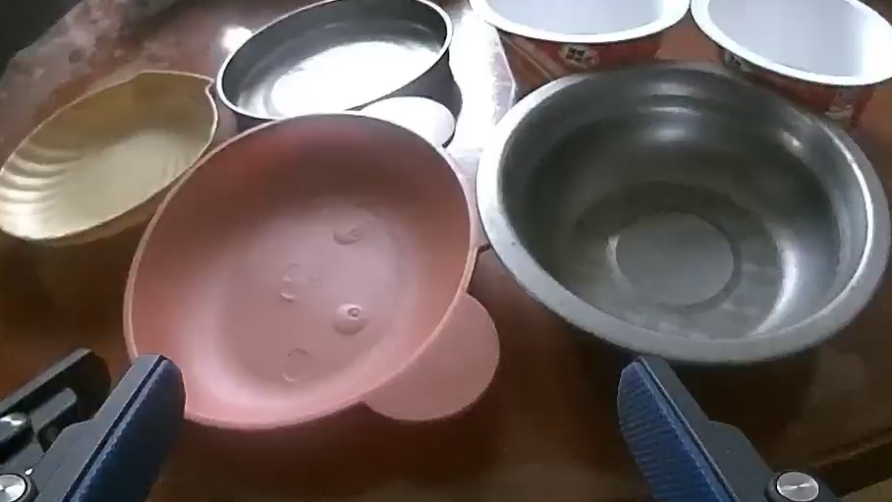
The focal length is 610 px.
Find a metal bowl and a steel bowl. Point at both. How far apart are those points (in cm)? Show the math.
Metal bowl: pixel (670, 207), depth ~ 23.3 cm
Steel bowl: pixel (354, 52), depth ~ 37.5 cm
Gap in the image plane ~ 17.0 cm
Depth gap = 37.5 - 23.3 = 14.2 cm
Total distance = sqrt(gap in the image plane**2 + depth gap**2) = sqrt(17.0**2 + 14.2**2) = 22.2 cm
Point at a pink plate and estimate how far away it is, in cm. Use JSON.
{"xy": [299, 274], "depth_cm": 24.1}
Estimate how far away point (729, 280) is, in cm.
20.4
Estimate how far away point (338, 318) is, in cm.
22.1
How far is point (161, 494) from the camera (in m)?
0.180
